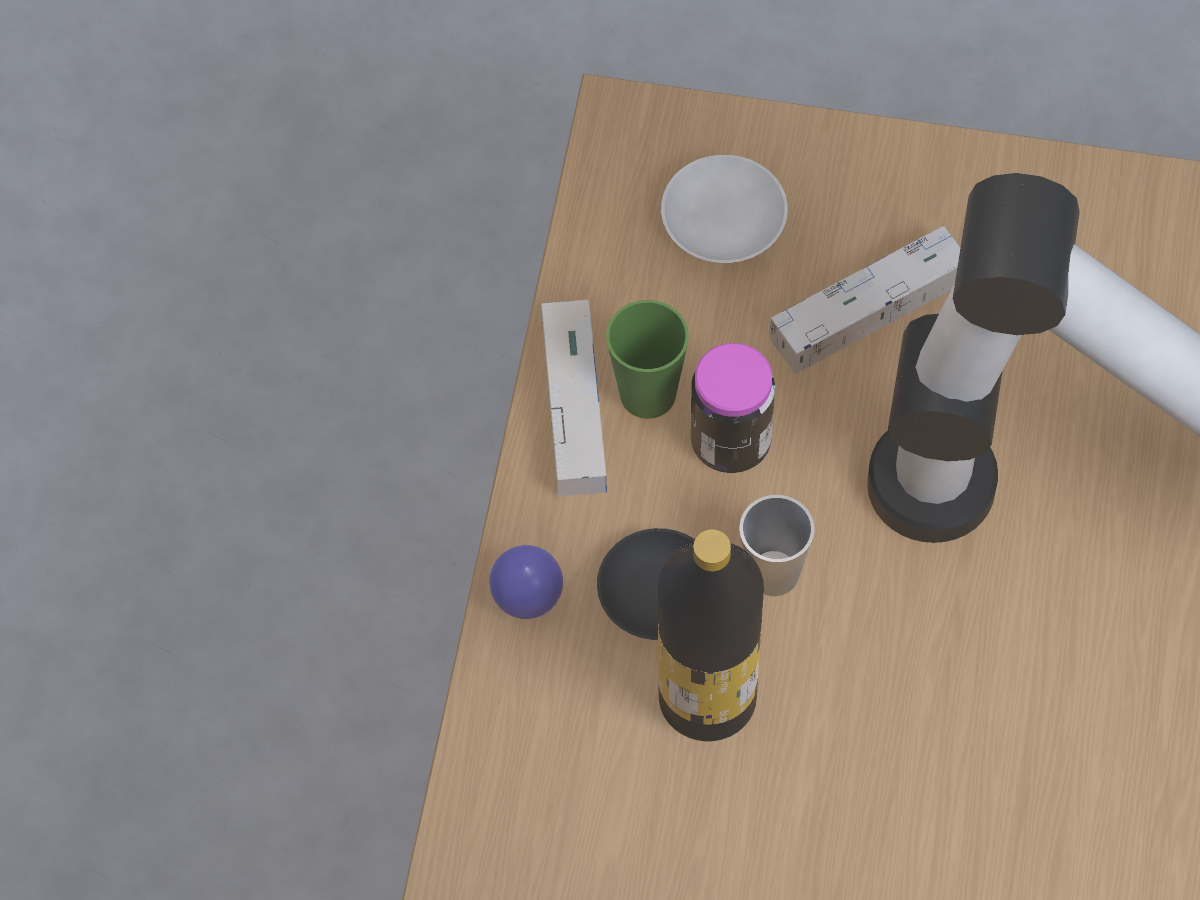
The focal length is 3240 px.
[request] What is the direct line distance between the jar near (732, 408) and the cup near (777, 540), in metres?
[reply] Approx. 0.14 metres
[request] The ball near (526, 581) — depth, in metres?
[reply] Approx. 2.88 metres
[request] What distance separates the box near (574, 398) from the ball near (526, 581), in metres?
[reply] Approx. 0.21 metres
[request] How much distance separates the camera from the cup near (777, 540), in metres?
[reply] Approx. 2.94 metres
